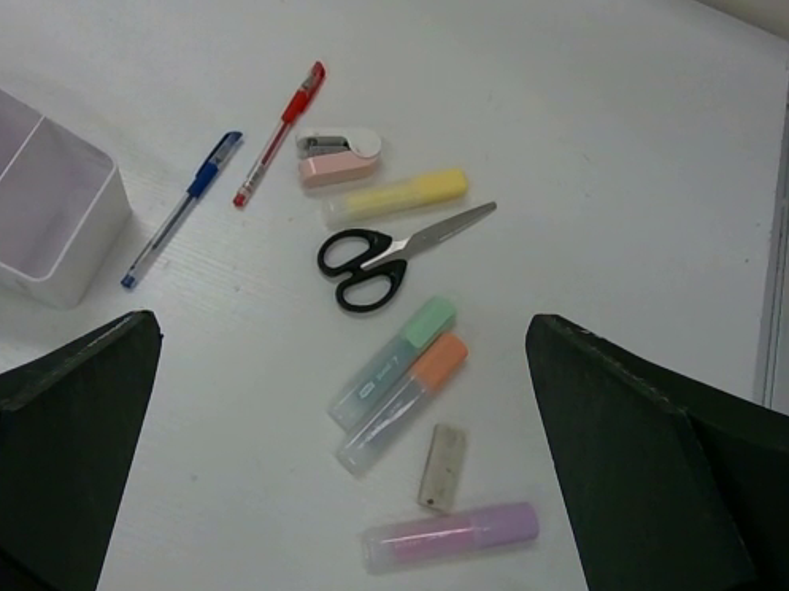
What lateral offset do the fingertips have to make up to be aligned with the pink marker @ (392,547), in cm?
3.4 to the right
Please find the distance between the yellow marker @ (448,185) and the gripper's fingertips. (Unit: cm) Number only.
35.8
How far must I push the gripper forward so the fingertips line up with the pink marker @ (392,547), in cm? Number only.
3.2
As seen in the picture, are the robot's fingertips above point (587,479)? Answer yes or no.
Yes.
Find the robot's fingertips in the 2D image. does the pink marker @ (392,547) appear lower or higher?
Lower.
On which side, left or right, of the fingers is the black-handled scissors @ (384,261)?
right
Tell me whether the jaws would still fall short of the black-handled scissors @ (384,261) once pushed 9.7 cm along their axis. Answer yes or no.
Yes.
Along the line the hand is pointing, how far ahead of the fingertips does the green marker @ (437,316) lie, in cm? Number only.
17.2
